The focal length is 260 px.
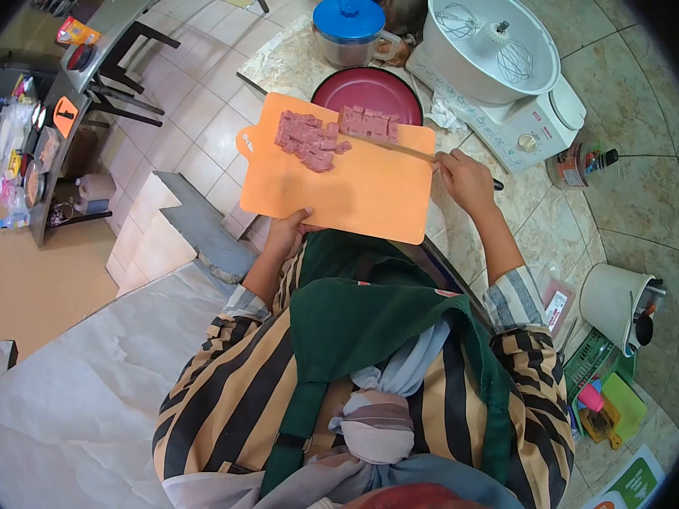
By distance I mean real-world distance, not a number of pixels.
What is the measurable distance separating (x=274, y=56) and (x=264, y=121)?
236 millimetres

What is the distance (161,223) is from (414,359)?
40.51 inches

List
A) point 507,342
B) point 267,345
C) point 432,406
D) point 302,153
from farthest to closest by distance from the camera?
1. point 302,153
2. point 507,342
3. point 267,345
4. point 432,406

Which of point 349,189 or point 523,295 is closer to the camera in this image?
point 523,295

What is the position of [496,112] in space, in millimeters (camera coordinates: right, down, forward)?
(316, -285, 394)

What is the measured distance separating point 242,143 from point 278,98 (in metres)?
0.119

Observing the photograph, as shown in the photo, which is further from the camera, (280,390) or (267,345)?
(267,345)

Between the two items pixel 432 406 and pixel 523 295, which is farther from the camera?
pixel 523 295

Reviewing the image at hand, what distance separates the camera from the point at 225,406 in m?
0.161

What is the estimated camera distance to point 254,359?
8.09 inches

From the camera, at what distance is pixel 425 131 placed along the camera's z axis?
17.78 inches

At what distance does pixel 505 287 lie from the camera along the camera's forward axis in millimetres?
321

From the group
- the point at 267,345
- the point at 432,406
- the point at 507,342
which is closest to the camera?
the point at 432,406

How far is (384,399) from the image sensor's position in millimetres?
144

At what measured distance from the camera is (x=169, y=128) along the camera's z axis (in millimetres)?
1208

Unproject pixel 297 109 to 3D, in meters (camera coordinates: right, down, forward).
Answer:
(-0.074, -0.271, 0.426)

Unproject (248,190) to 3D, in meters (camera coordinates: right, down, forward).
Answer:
(-0.147, -0.105, 0.399)

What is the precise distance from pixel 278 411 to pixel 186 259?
2.969 ft

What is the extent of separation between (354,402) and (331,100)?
1.712 feet

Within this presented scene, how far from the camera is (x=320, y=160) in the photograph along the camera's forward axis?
1.469ft

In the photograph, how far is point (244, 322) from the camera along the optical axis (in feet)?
1.265

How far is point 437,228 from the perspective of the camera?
1.746 feet

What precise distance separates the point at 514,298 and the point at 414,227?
22.0cm
